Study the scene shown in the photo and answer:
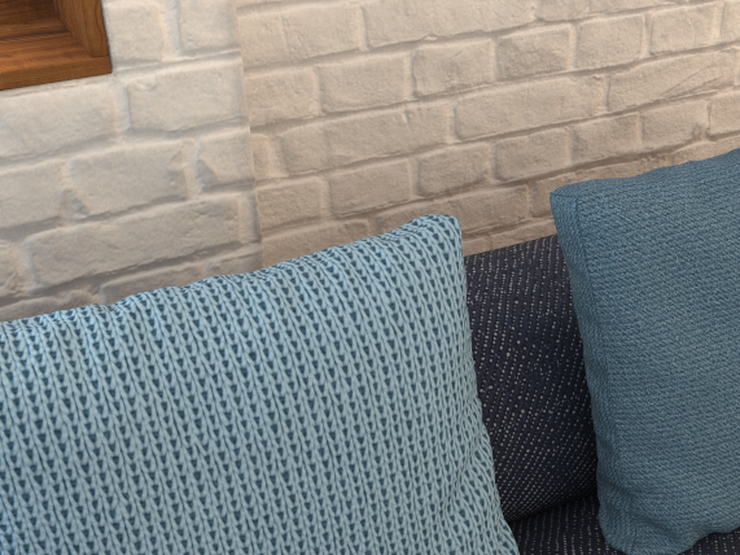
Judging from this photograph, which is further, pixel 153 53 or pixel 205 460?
pixel 153 53

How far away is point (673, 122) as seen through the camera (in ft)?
5.80

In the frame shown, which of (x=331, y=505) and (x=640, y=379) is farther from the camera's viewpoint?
(x=640, y=379)

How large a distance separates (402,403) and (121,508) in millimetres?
256

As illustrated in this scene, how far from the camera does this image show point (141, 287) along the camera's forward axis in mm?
1316

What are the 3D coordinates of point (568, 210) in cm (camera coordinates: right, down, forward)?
(20, -7, 112)

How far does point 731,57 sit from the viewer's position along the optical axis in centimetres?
176

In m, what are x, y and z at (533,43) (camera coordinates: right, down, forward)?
(0.23, -0.32, 1.60)

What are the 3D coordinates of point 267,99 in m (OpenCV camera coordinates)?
(-0.13, -0.22, 1.48)

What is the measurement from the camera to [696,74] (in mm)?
1747

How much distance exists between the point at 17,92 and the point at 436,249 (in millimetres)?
455

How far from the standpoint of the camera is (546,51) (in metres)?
1.62

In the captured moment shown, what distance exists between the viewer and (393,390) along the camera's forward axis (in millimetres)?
997

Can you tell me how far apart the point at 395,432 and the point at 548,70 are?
2.63 feet

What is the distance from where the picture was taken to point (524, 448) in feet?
4.07

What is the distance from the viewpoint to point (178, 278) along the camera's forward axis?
133cm

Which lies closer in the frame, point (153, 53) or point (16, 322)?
point (16, 322)

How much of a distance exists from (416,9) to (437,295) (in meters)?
0.60

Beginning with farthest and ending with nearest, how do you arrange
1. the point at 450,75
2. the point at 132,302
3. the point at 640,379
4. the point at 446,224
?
1. the point at 450,75
2. the point at 640,379
3. the point at 446,224
4. the point at 132,302

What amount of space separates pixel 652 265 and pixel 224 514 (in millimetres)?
484

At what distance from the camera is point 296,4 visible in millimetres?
1443

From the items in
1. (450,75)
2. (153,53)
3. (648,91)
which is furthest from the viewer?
(648,91)

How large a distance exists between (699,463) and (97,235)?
695 millimetres
